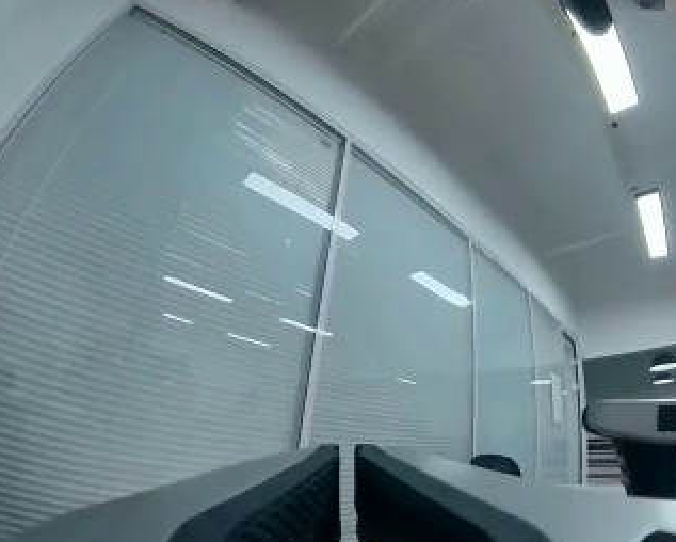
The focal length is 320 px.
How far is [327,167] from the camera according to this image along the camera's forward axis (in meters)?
1.355

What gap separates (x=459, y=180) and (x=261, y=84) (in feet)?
5.042

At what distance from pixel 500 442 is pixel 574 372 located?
8.002 ft

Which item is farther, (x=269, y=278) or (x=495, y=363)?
(x=495, y=363)

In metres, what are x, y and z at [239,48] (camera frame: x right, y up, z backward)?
(-0.418, 0.958, -1.214)

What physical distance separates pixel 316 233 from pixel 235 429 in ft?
2.425

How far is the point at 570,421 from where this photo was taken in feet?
9.250

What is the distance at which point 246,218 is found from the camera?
1041 mm

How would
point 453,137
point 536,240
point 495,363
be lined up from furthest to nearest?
1. point 536,240
2. point 453,137
3. point 495,363

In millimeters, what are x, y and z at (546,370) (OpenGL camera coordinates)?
(1903, -883, -2538)

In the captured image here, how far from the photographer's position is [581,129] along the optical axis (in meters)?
2.249

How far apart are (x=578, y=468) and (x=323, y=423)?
3.849 meters

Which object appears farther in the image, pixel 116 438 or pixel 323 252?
pixel 323 252

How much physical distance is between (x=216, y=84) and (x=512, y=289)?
2400mm

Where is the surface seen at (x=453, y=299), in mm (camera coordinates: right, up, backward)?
(640, -156, -1726)

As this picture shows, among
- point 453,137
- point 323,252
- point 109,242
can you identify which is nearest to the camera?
point 109,242

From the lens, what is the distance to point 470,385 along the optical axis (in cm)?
163.4

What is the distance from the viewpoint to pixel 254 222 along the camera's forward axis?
1058 millimetres

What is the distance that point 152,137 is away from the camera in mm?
897

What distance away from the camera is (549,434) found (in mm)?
2305

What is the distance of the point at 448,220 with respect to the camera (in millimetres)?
1897

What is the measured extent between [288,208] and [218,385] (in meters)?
0.658

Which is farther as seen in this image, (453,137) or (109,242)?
(453,137)
